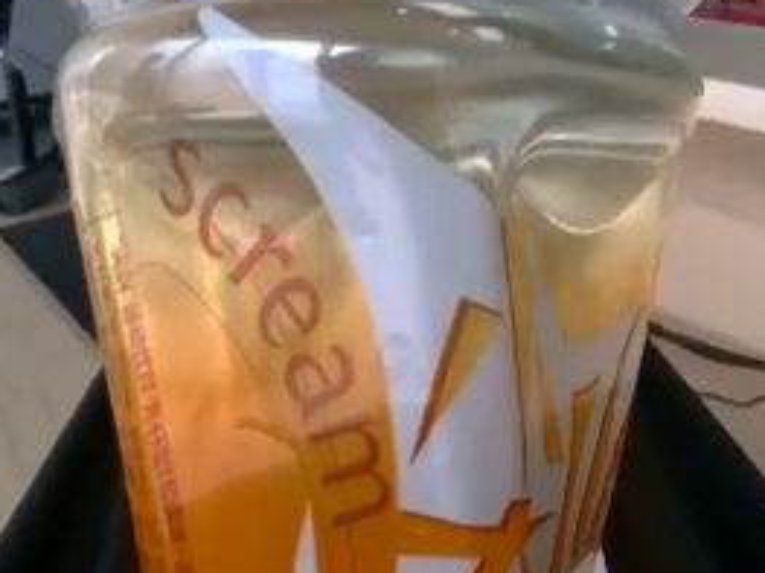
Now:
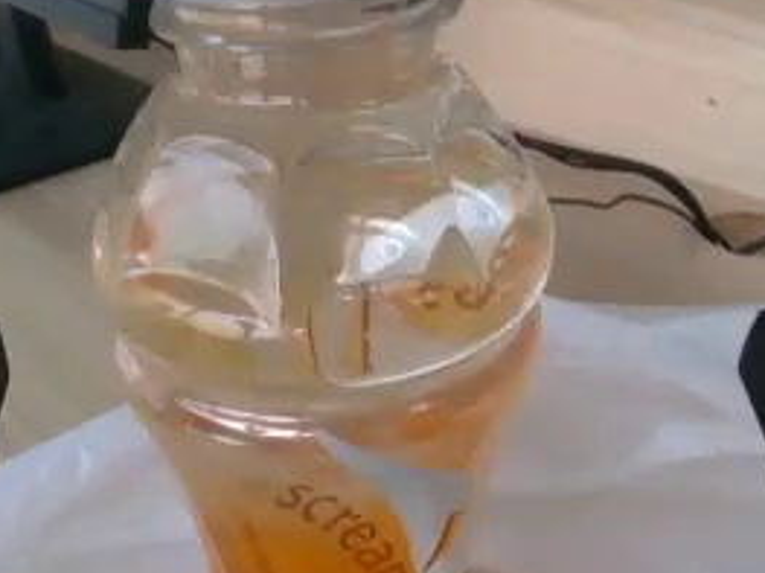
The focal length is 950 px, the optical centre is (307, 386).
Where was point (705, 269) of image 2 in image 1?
out of view
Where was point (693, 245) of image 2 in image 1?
out of view
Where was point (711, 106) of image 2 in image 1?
out of view
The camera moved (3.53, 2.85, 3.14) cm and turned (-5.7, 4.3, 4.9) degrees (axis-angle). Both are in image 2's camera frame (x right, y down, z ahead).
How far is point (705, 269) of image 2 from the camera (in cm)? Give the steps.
In image 1: out of view, so can't triangulate
Estimated depth ≈ 40.4 cm
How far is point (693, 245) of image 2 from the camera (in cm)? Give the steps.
In image 1: out of view, so can't triangulate
Estimated depth ≈ 42.0 cm
